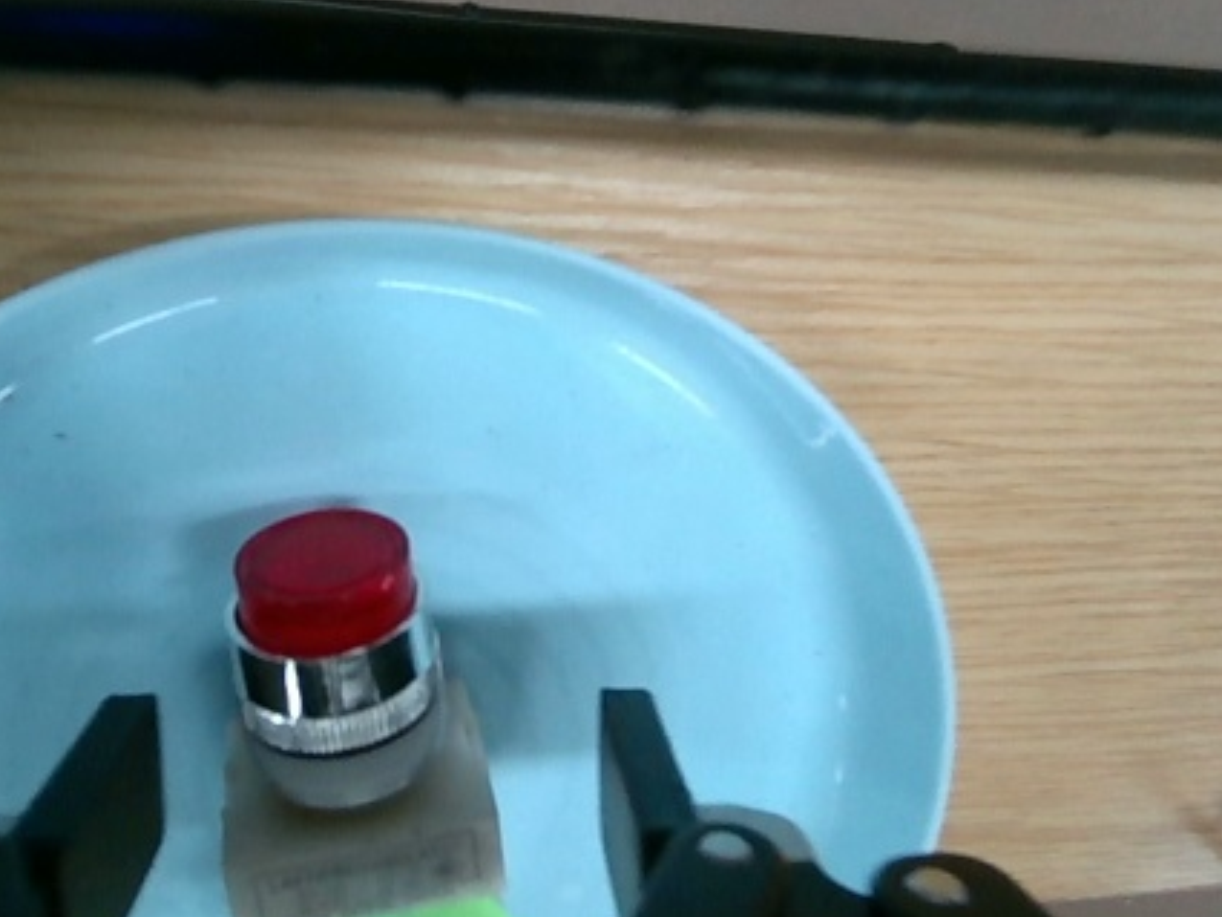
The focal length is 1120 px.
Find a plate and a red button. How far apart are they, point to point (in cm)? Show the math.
Plate: pixel (631, 498), depth ≈ 16.9 cm
Red button: pixel (323, 576), depth ≈ 14.7 cm
Difference across the image ≈ 4.4 cm
Depth difference = 16.9 − 14.7 = 2.2 cm
Straight-line distance = √(difference across the image² + depth difference²) = √(4.4² + 2.2²) = 4.9 cm
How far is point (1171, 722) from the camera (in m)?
0.208
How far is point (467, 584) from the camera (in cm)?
16.8
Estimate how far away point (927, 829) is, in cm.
17.8
